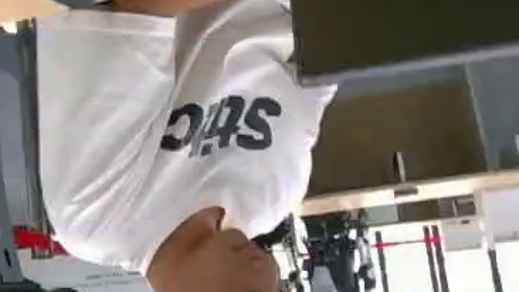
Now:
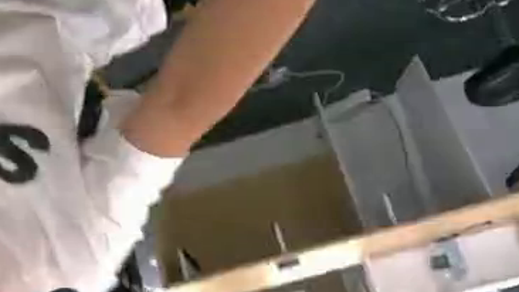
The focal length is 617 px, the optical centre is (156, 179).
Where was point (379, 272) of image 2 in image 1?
[491, 205]
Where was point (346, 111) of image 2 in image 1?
hidden
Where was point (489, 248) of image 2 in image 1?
out of view
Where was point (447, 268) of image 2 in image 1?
out of view
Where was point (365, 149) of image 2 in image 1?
[498, 79]
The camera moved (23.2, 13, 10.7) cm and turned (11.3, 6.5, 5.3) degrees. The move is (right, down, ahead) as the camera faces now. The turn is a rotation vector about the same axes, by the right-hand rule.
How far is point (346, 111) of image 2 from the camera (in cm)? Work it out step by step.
Same point in image 1: hidden, so can't triangulate
Estimated depth ≈ 296.1 cm
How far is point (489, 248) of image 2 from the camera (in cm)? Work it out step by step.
Same point in image 1: out of view, so can't triangulate
Estimated depth ≈ 268.3 cm
